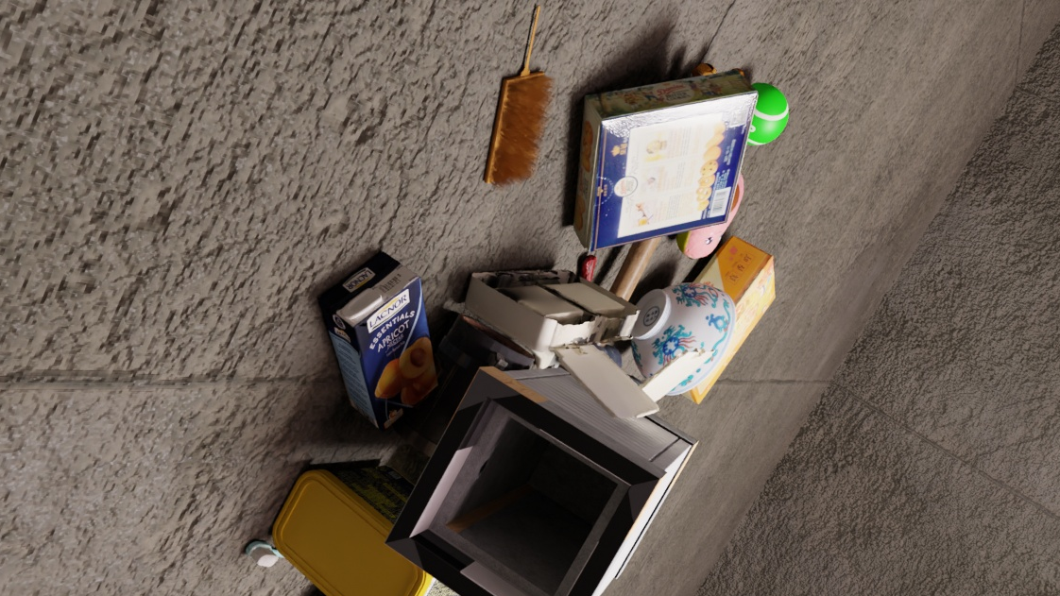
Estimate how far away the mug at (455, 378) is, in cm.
71.1
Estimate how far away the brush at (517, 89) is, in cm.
63.2
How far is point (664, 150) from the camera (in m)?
0.741
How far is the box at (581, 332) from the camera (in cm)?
73.2
